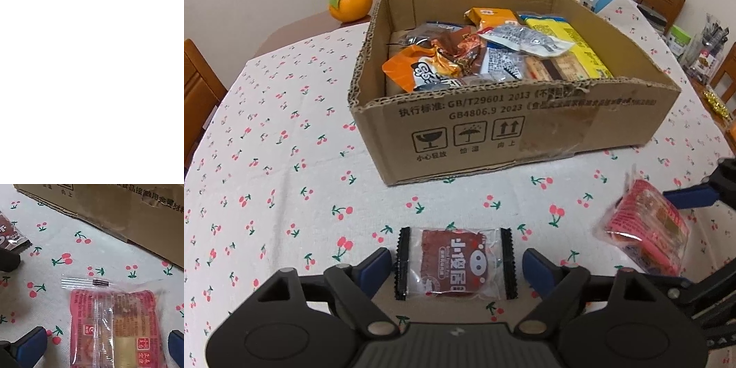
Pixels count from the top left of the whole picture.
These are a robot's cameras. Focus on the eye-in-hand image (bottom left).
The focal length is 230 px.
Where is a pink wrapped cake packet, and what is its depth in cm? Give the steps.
Position in the image: (115, 341)
Edge pixels: (70, 336), (160, 338)
Apparent size = sqrt((160 - 70)**2 + (338 - 336)**2) = 90 px
Physical size ~ 5.5 cm
Depth = focal length * physical size / apparent size = 230 * 5.5 / 90 = 14.1 cm
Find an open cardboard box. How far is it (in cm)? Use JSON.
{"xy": [146, 206], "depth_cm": 15.7}
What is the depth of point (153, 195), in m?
0.145
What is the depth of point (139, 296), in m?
0.146
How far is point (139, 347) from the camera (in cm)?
12.9
